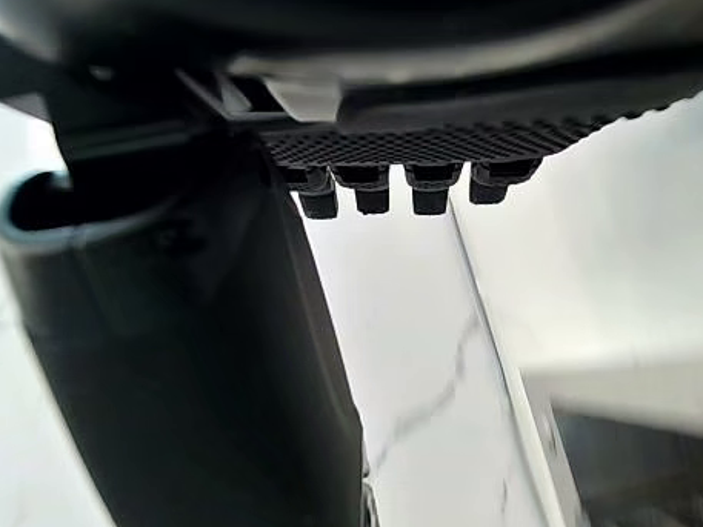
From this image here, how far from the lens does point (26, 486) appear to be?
48.2 cm

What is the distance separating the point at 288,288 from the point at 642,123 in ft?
0.472

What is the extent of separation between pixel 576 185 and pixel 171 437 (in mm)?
208

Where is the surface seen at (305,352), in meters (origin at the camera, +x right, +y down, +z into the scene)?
(-0.006, 0.012, 0.062)

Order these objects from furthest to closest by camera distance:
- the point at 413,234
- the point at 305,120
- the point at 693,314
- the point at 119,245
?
1. the point at 413,234
2. the point at 693,314
3. the point at 305,120
4. the point at 119,245

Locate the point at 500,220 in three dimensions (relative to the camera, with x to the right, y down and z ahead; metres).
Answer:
(0.113, -0.033, 0.353)

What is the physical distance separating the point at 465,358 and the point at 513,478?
12.3cm

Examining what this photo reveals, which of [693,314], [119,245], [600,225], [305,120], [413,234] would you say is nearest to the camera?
[119,245]

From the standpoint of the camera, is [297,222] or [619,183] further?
[619,183]

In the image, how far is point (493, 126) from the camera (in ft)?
0.230

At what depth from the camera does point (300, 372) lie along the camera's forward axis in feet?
0.198

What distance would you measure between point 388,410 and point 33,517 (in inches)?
14.55

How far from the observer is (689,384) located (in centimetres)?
15.5

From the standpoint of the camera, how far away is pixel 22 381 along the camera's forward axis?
0.503 meters

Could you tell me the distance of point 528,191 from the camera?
0.279 metres

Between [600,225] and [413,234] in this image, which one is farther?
[413,234]

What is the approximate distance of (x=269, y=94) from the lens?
0.060 metres

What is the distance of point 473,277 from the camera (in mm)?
470

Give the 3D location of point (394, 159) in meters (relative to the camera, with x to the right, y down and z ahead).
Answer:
(0.008, -0.020, 0.089)

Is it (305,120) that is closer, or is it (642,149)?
(305,120)

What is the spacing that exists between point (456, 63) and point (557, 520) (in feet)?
1.585

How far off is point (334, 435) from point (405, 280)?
42.1 centimetres

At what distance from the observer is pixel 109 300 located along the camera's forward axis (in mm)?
48
